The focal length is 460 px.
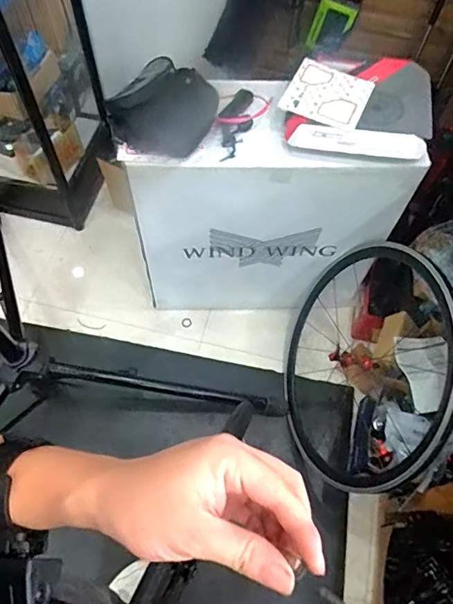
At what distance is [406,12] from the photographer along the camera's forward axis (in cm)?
134.7

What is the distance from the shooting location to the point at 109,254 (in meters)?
1.76

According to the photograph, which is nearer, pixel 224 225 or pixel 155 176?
pixel 155 176

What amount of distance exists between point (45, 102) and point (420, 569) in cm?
171.1

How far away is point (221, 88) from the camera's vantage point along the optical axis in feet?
3.54

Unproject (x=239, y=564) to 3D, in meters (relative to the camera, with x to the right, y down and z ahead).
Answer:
(0.007, 0.147, 0.260)

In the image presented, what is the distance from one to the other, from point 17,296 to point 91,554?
0.86 m

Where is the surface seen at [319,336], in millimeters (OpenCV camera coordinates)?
(324, 122, 1611)

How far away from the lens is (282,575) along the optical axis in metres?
0.25

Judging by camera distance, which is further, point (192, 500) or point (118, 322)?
point (118, 322)

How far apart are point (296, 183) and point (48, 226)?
108.4 cm

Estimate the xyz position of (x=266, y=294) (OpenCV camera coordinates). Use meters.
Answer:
(0.132, -0.024, 1.529)

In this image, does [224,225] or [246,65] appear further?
[246,65]

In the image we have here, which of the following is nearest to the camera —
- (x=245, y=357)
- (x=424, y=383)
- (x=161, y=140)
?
(x=161, y=140)

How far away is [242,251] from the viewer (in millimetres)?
1336

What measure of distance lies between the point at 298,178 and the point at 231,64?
1.899 feet

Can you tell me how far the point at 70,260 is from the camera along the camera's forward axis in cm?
172.5

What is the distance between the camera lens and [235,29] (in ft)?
4.44

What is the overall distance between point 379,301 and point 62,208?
118.9cm

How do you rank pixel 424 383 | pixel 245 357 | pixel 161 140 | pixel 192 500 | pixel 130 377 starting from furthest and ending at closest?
pixel 245 357 > pixel 130 377 > pixel 424 383 > pixel 161 140 > pixel 192 500

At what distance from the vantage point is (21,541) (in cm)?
29.4

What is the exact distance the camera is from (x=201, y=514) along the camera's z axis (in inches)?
10.29

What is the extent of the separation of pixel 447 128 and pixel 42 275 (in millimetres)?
1471
